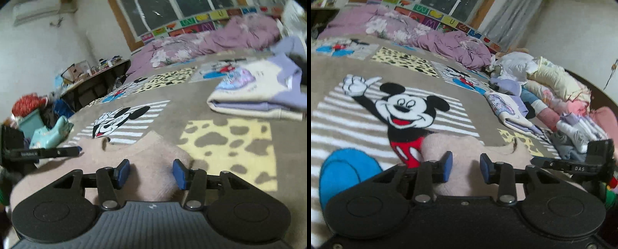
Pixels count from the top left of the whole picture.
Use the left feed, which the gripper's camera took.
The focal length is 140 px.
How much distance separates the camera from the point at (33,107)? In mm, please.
Approx. 937 millimetres
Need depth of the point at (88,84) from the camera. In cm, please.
Approx. 185.8 centimetres
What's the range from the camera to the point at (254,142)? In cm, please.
Approx. 14.2 centimetres
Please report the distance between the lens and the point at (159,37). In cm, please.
Approx. 137.4 centimetres
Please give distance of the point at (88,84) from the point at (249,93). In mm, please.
Approx. 2066 millimetres
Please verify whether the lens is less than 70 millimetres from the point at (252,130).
No
